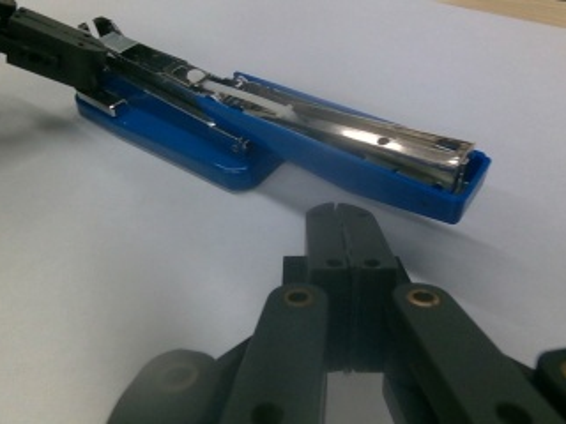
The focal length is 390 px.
1. What's the range from the camera to the open cover at (299, 133), in m?
0.138
2. Compare the depth of point (163, 152) and point (455, 244); which is closer to the camera?
point (455, 244)
3. depth from camera for point (407, 179)
Report lengths in m.
0.116
4. Distance from the open cover at (299, 133) to point (246, 334), in m?
0.071
5. What's the distance to point (246, 334) from the camera position, in m?
0.125
6. From this vantage point, how far off is point (471, 30), in m?
0.242
7. From point (163, 152), how far is point (266, 60), in m?
0.100
